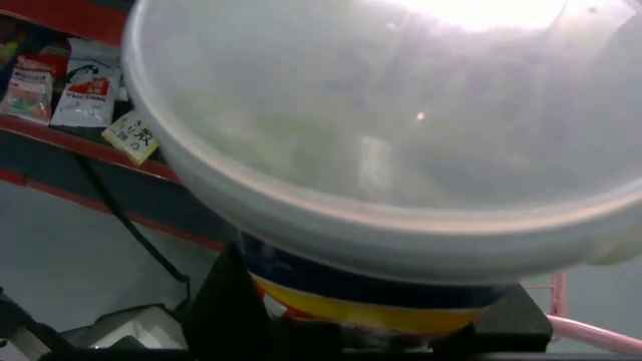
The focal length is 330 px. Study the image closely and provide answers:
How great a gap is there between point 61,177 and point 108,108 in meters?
0.562

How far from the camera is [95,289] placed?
104.9 centimetres

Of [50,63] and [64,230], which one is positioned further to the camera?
[64,230]

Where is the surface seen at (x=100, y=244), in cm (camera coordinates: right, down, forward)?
(-73.0, 20.8, 110.2)

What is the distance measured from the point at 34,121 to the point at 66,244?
0.516m

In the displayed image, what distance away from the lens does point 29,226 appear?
3.660ft

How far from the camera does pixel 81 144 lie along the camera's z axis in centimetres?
75.7

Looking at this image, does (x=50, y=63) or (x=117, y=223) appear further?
(x=117, y=223)

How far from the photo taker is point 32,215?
1.129 m

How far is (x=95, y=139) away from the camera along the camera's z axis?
2.449ft

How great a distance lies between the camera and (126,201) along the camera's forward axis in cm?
110.2

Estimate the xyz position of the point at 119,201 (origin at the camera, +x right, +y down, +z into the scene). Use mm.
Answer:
(-666, 64, 1102)

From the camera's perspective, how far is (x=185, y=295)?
1.051 meters

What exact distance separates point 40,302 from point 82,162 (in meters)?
0.457

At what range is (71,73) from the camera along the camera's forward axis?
76.7 cm

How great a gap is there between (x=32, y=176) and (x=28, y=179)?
3.4cm

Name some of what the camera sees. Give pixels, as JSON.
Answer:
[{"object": "white lid", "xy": [381, 130]}]
